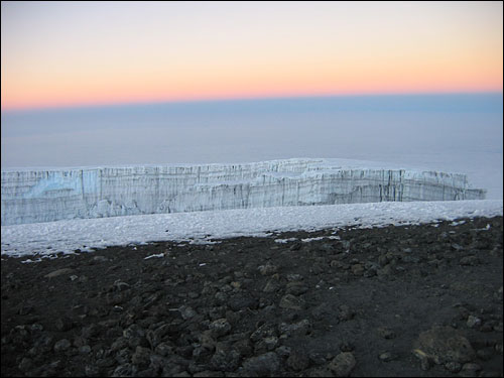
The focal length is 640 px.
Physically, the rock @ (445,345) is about 42cm in length.
